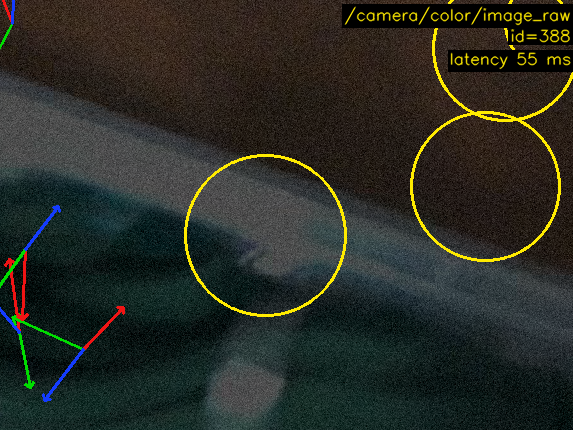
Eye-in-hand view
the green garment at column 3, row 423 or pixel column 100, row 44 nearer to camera The green garment at column 3, row 423, I think.
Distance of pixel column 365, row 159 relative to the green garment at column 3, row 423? Looks like 15.5 cm.
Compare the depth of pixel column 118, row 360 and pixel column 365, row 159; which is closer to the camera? Pixel column 118, row 360 is in front.
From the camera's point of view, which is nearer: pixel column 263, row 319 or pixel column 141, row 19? Pixel column 263, row 319 sits closer.
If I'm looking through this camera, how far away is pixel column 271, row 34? Maybe 30.0 cm.
